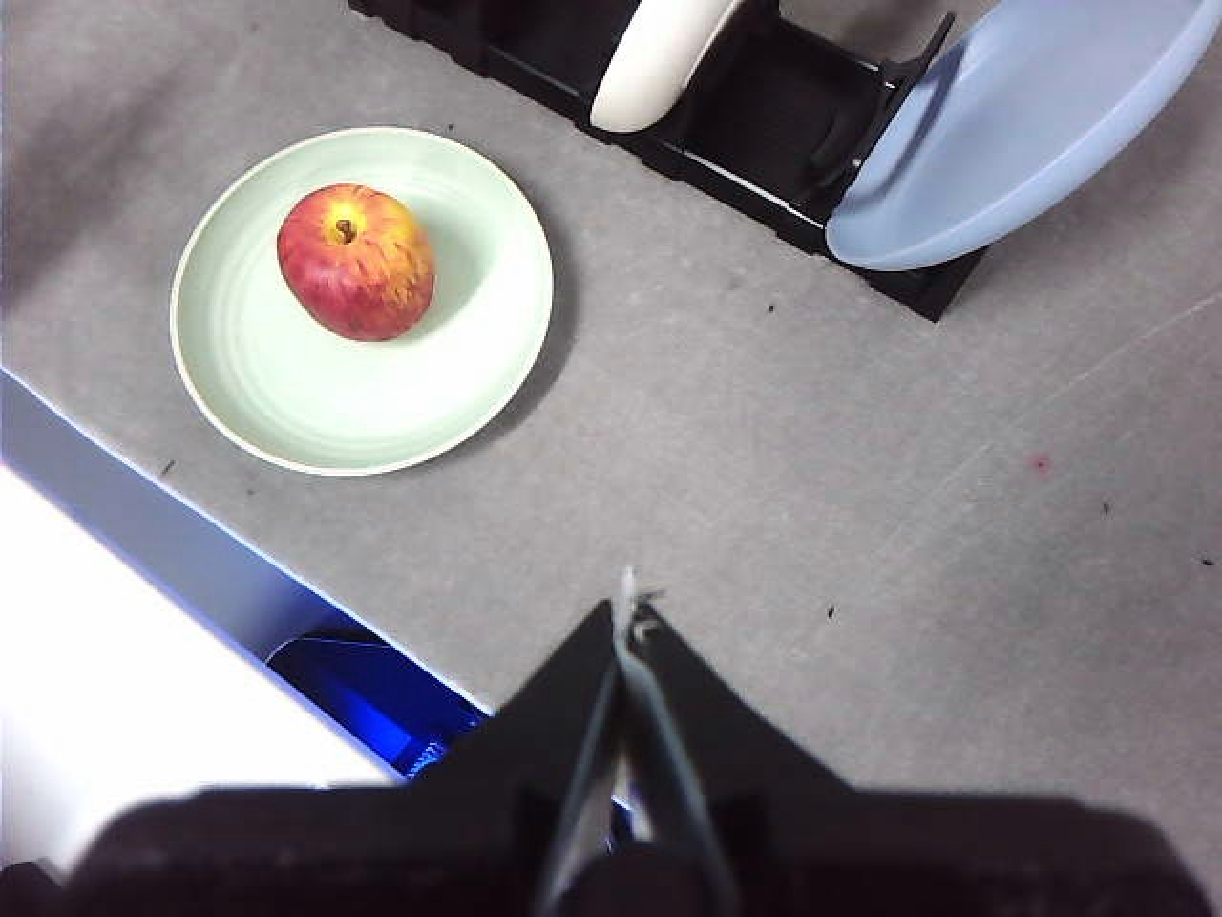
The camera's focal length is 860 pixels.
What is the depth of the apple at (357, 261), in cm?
41.8
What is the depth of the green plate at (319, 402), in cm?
44.6
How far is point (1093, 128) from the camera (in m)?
0.30
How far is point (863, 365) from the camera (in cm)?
45.9
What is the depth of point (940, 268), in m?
0.43
